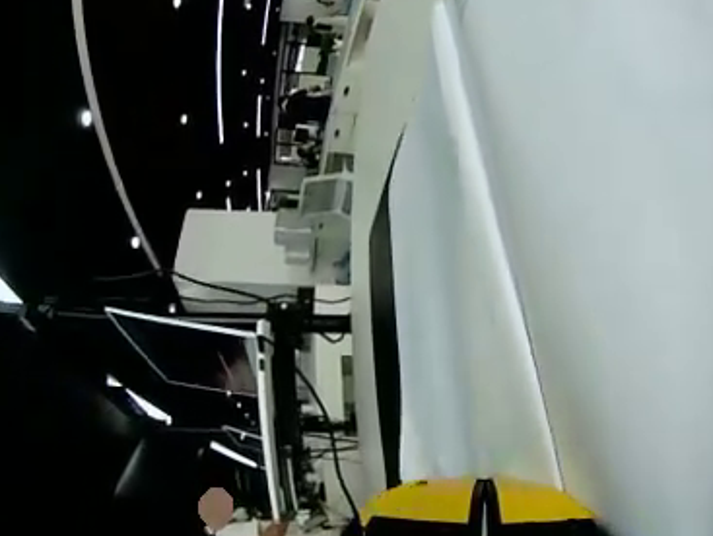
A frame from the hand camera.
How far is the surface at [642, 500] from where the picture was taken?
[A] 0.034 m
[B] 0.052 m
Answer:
B
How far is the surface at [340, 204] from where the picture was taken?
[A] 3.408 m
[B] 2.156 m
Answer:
A
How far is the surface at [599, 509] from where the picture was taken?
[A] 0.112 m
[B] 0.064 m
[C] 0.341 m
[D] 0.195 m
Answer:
B
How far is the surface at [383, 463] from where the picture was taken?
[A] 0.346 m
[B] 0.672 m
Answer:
A
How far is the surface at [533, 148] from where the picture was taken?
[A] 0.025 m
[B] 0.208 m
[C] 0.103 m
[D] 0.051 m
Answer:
C
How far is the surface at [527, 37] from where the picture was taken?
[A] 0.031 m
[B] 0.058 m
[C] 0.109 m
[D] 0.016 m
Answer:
C
